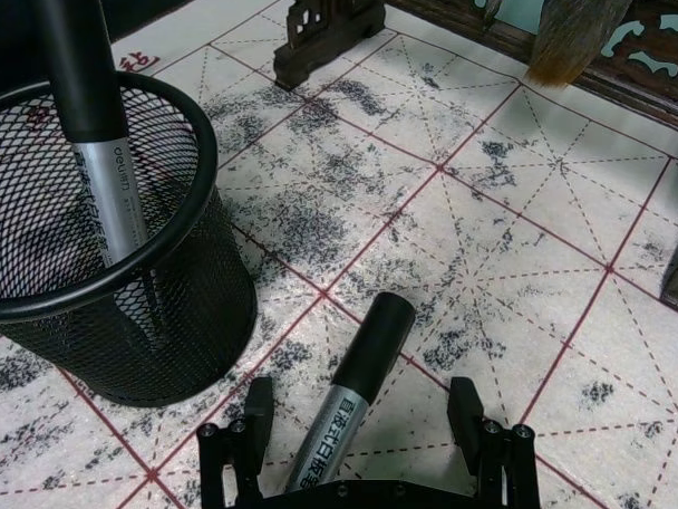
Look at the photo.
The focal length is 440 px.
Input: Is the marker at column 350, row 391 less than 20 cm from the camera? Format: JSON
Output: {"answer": true}
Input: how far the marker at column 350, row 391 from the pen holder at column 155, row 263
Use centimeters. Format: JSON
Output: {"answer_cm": 9.1}
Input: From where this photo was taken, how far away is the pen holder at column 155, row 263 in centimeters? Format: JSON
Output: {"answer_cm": 10.8}
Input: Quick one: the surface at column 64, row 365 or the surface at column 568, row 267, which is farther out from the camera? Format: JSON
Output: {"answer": "surface at column 568, row 267"}
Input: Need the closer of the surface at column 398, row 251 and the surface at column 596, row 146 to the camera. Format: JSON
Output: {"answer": "surface at column 398, row 251"}
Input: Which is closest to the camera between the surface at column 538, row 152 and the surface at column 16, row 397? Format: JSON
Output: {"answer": "surface at column 16, row 397"}
